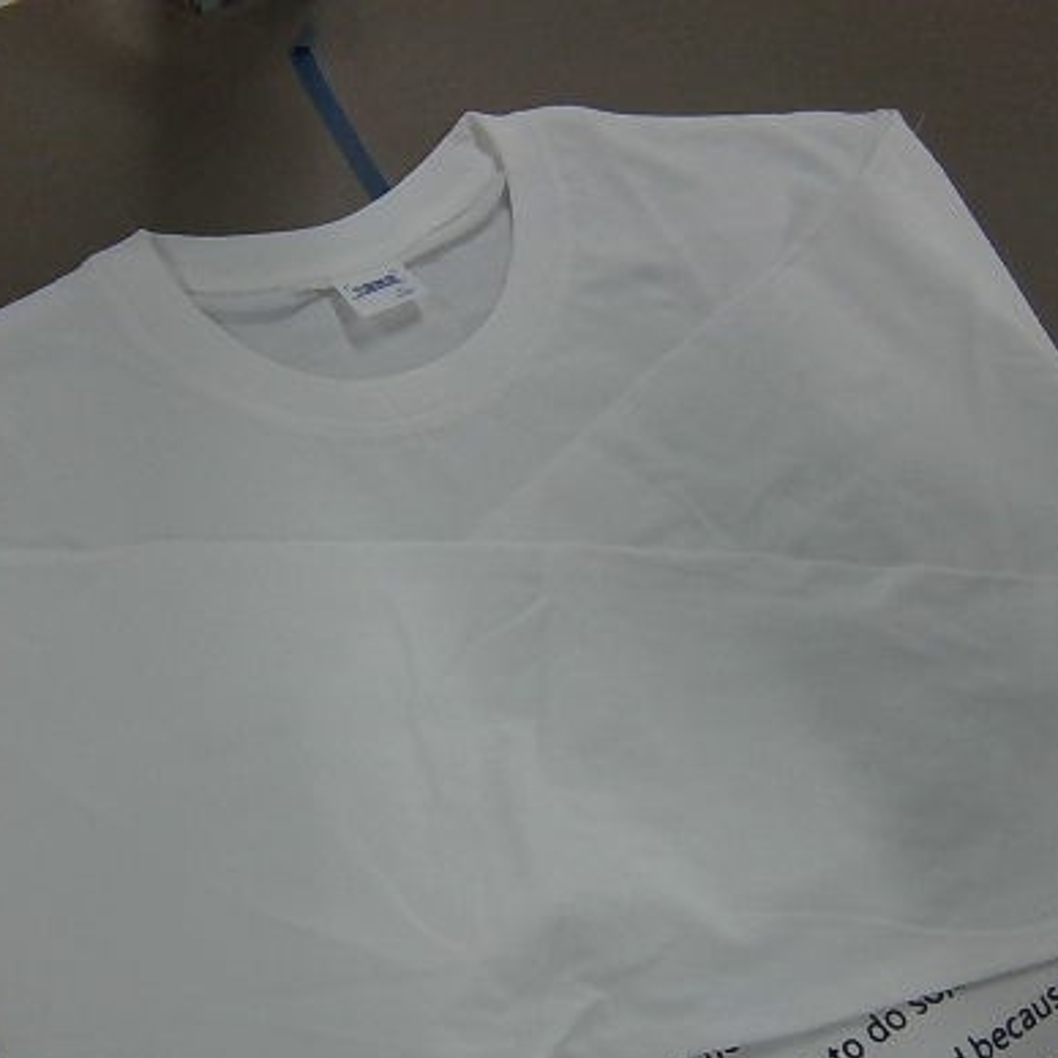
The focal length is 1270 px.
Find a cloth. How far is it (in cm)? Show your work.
Position in the image: (647, 642)
Endpoints: (349, 217), (727, 1045)
Apparent size = √((727 - 349)² + (1045 - 217)²) = 910 px
Real size ≈ 33.8 cm
Depth = focal length × real size / apparent size = 1270 × 33.8 / 910 = 47.2 cm
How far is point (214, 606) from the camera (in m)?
0.427
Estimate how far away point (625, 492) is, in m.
0.476
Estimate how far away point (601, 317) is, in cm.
50.7
